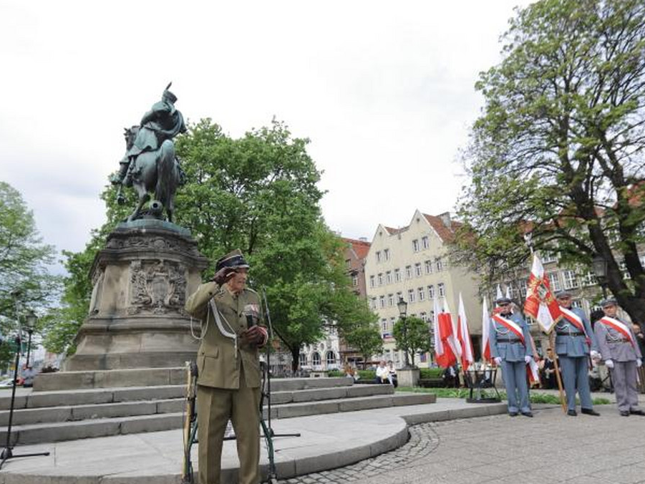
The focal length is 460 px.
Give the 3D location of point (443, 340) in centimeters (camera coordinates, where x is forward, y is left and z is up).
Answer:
(1263, -338, -275)

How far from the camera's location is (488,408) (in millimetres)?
8947

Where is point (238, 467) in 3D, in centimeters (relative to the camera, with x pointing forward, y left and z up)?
(427, 78, -210)

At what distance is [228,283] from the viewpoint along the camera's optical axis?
14.2ft

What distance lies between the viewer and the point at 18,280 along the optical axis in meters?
24.0

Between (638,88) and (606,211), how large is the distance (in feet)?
14.0

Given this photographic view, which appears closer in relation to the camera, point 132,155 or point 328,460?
point 328,460

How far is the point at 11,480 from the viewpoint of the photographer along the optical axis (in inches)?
169

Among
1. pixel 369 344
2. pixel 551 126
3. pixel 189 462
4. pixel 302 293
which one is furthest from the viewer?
pixel 369 344

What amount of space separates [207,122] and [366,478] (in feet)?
78.7

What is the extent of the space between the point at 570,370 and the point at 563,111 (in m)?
10.4

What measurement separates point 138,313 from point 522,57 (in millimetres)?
16316

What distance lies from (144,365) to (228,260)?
20.1ft

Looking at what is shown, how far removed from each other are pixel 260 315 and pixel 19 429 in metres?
4.44

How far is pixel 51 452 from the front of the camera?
548 centimetres

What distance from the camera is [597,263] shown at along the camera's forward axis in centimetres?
1387

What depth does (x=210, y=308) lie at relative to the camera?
4066mm

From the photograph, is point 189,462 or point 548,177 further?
point 548,177

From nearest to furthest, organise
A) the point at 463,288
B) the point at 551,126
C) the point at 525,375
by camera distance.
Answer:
the point at 525,375, the point at 551,126, the point at 463,288

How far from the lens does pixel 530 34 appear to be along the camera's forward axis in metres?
17.7

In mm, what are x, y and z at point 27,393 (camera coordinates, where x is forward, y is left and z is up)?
(8250, 5234, -2692)

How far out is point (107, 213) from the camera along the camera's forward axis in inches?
924
